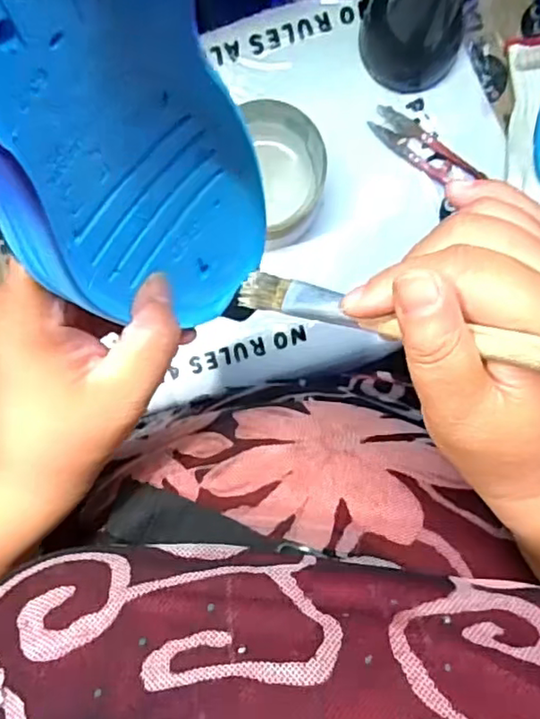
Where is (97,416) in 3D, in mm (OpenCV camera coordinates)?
(-72, 25, 254)

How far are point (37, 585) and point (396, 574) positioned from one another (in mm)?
136

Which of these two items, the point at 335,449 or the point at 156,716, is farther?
the point at 335,449

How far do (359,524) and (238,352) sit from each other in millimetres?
217

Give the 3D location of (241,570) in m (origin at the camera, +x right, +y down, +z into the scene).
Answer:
(-0.010, 0.078, 0.215)

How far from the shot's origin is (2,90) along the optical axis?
0.158 meters

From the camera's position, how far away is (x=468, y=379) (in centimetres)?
21.3

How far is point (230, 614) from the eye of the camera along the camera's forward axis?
0.644 feet

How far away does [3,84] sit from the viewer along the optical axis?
15.8 centimetres

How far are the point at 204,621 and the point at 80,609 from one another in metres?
0.042

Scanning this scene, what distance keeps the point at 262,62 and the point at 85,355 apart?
0.315 m

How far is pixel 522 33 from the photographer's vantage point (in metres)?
0.487

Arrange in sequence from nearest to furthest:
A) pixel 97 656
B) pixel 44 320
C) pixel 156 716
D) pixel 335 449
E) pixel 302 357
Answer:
1. pixel 156 716
2. pixel 97 656
3. pixel 44 320
4. pixel 335 449
5. pixel 302 357

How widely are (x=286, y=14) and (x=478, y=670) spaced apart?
456 mm

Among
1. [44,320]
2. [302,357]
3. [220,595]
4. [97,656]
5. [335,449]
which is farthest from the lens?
[302,357]

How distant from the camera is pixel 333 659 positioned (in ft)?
0.593

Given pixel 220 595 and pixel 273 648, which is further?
pixel 220 595

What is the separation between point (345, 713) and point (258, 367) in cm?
32.3

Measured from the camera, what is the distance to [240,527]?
28.5 cm

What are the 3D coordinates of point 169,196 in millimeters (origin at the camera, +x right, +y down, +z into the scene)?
(-40, -61, 253)

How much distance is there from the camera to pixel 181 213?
0.263 metres

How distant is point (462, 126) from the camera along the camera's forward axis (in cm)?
47.9
